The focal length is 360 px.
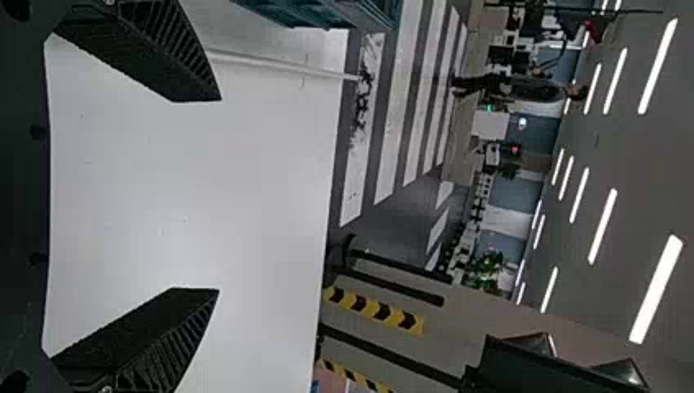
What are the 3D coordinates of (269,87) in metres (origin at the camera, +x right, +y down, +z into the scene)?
(-0.109, -0.151, 0.498)

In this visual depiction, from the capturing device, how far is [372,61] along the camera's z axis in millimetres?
2645

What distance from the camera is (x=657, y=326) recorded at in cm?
330.6

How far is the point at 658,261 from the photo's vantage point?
11.823 ft

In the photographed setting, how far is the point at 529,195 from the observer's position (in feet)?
44.920

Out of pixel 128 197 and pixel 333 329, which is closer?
pixel 128 197

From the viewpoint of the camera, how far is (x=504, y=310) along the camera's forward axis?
2.831 metres

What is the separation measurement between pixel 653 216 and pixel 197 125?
5071mm

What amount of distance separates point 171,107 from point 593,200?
773.7 cm

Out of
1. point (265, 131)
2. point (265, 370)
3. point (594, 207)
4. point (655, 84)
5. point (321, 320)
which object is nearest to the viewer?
point (265, 131)

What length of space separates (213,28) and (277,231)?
325 millimetres

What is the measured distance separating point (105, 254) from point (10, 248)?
0.249m

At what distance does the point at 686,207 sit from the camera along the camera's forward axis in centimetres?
334.1

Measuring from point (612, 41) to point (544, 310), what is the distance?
634.2 centimetres

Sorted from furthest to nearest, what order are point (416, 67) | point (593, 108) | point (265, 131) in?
1. point (593, 108)
2. point (416, 67)
3. point (265, 131)

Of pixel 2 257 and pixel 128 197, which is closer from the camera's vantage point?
pixel 2 257

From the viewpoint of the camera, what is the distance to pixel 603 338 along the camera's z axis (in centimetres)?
260.5

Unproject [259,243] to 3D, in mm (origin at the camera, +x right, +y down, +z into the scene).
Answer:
(-138, 76, 559)

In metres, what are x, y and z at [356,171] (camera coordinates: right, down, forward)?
(0.071, -0.190, 2.852)

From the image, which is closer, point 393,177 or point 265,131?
point 265,131

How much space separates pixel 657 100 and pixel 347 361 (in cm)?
519.1

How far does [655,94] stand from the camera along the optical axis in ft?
15.750

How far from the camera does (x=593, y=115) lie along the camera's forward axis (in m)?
8.160
